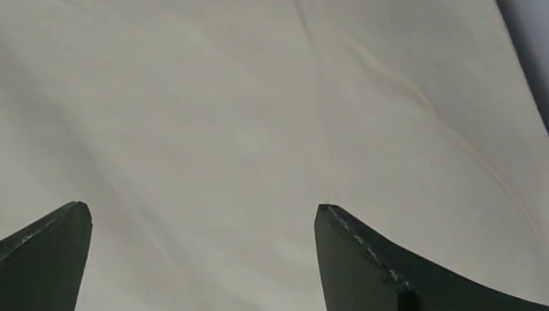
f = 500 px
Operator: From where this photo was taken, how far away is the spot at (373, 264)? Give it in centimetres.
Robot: ~9.6 centimetres.
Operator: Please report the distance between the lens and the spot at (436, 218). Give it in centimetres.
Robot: ~28.8 centimetres.
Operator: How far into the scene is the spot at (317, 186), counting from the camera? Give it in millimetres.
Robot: ~277 millimetres.
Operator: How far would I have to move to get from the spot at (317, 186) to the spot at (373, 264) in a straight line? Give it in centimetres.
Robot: ~18.1 centimetres.
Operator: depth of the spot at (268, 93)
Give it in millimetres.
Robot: ~260 millimetres.
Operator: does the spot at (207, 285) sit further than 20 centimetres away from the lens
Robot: Yes.
